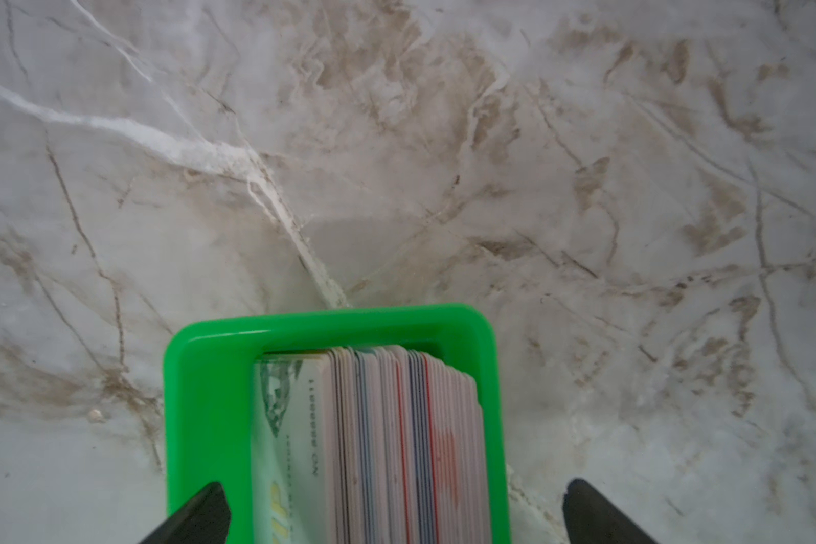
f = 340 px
Euclidean distance to the cards located at [391, 477] from fingertips (millimeters) = 6
